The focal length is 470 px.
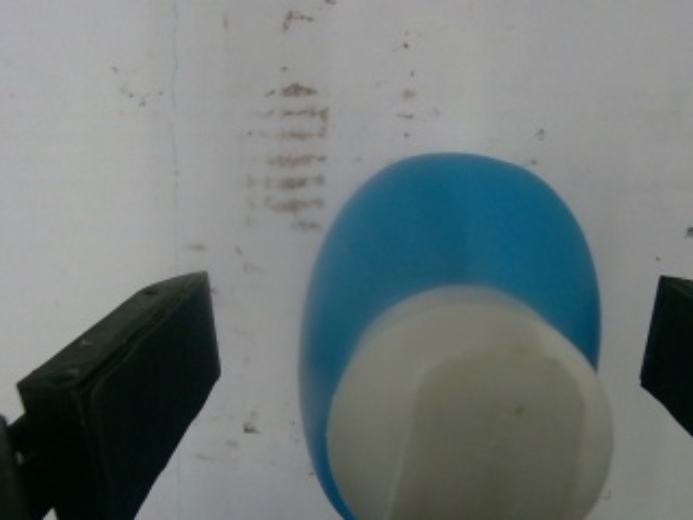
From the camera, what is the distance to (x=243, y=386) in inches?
10.23

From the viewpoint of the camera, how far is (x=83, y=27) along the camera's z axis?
0.241m

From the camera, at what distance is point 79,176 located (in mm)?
254

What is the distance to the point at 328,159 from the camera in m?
0.236

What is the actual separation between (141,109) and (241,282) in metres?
0.100

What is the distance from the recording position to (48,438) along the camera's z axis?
6.3cm

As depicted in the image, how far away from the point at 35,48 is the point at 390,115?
0.181 metres

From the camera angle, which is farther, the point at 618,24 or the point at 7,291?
the point at 7,291

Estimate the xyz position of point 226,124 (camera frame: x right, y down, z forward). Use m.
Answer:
(-0.059, -0.068, 0.239)

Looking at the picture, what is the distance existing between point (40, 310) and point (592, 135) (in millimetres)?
303

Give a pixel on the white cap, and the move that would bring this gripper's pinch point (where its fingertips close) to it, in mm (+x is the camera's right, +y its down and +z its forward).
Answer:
(471, 417), offset (-6, 7, -69)

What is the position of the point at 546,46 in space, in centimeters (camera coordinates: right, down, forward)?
(9.5, -10.1, 21.5)

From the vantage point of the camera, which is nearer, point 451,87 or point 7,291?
point 451,87

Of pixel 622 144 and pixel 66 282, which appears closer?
pixel 622 144

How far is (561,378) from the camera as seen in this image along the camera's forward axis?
0.043 m

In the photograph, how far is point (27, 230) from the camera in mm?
262

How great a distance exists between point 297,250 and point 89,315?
0.397ft

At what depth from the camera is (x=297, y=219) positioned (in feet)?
0.795
